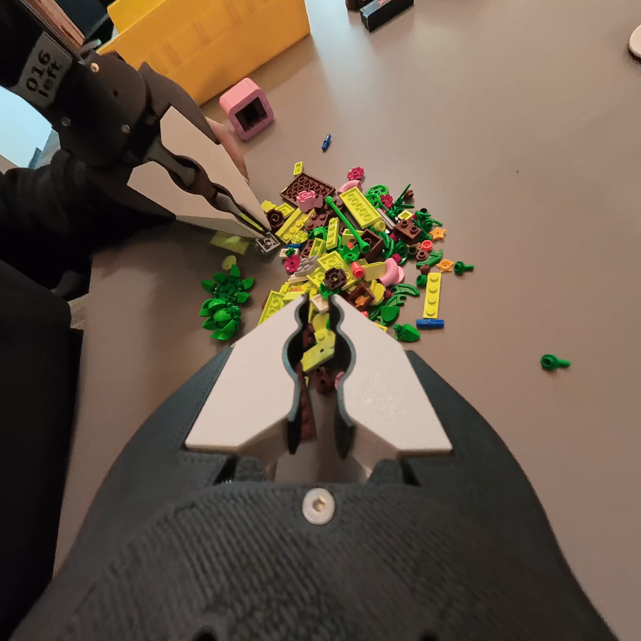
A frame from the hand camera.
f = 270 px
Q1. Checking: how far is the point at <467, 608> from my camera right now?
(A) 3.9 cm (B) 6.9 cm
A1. A

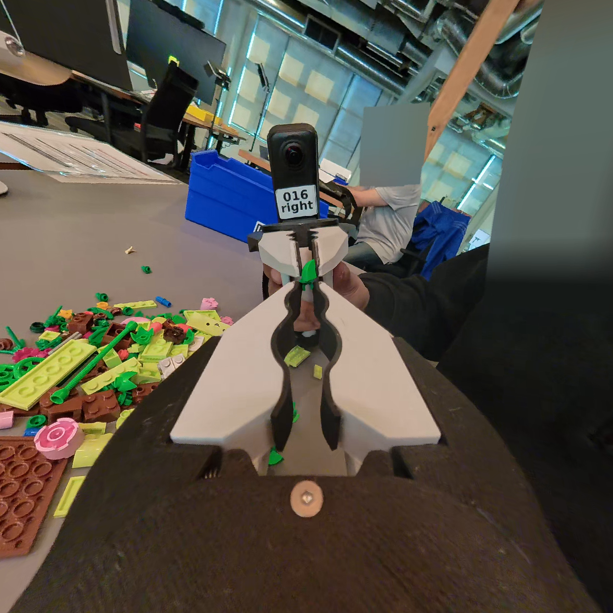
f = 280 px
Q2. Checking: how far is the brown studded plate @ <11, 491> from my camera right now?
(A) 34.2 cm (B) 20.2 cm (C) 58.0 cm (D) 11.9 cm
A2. D

